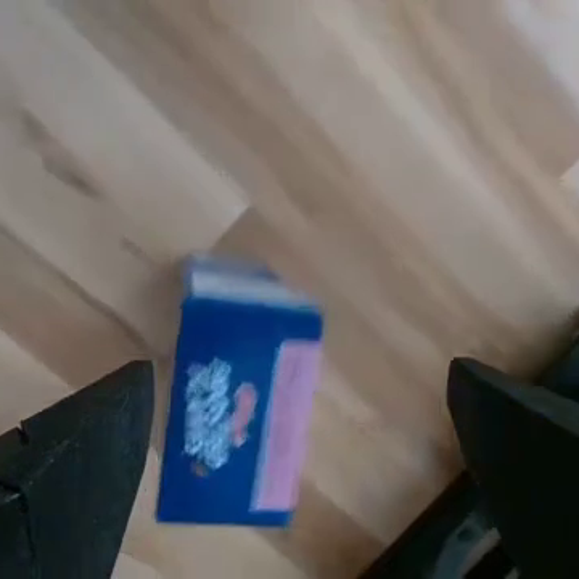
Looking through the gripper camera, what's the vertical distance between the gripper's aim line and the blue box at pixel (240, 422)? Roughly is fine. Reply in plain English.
In the tool frame, the up-or-down offset from the tool line to the blue box at pixel (240, 422) is 36 millimetres down.

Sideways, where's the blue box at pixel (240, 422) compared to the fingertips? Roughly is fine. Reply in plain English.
The side offset from the fingertips to the blue box at pixel (240, 422) works out to 16 millimetres to the left.

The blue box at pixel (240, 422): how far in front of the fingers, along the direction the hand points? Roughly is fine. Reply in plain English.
To be level with the blue box at pixel (240, 422), the gripper must still advance 36 millimetres.

